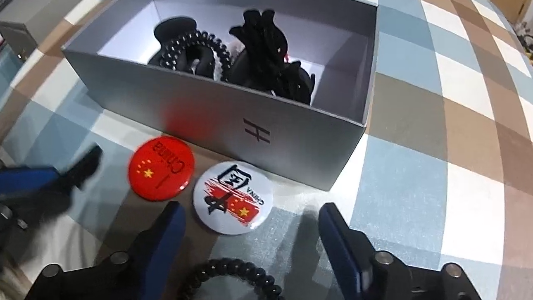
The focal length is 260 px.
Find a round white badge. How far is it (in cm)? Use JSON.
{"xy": [233, 195], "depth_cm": 13.0}
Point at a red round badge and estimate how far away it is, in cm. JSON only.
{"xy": [162, 167], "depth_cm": 14.1}
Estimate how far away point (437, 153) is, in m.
0.140
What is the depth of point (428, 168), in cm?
13.6
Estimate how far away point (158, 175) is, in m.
0.138
